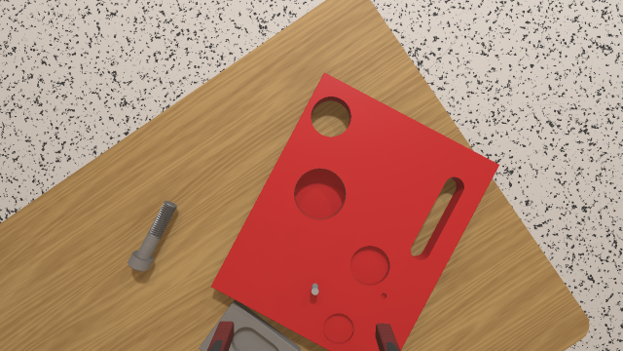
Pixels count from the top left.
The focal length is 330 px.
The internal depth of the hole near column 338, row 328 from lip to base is 0.3 centimetres.
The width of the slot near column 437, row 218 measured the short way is 1.7 centimetres.
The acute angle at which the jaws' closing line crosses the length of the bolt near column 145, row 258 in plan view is 63 deg.
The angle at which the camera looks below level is 89 deg.
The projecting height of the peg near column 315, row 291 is 1.2 centimetres.
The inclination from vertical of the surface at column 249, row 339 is 90 deg.
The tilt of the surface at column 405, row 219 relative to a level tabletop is 0 deg.
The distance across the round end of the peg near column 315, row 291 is 0.6 centimetres.
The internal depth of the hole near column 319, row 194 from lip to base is 1.5 centimetres.
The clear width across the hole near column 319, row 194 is 4.5 centimetres.
